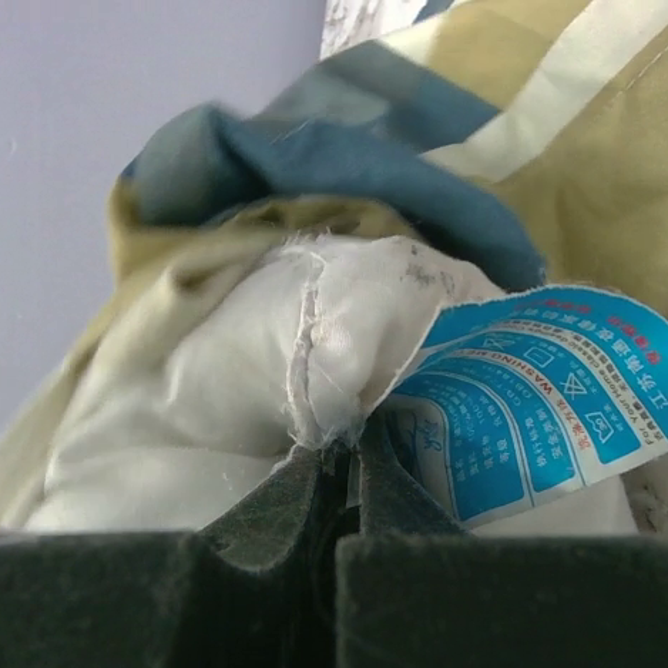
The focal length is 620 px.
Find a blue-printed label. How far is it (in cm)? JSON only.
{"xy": [559, 388], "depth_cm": 11.3}
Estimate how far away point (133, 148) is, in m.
0.585
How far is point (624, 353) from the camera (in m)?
0.113
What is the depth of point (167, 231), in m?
0.165
